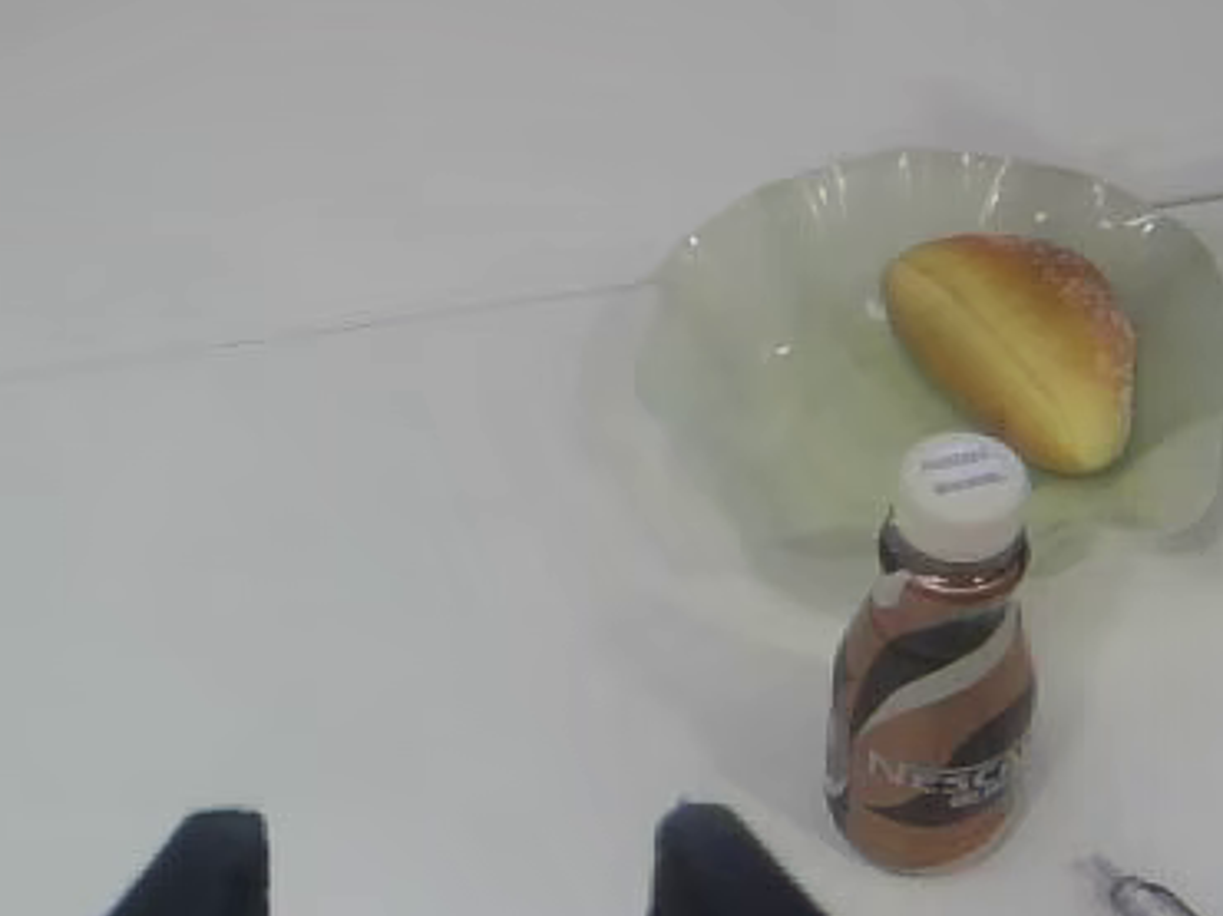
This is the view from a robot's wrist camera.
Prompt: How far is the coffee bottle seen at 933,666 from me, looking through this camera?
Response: 43.9 centimeters

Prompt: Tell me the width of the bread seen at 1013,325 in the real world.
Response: 6.6 centimeters

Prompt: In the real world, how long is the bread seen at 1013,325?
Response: 10.3 centimeters

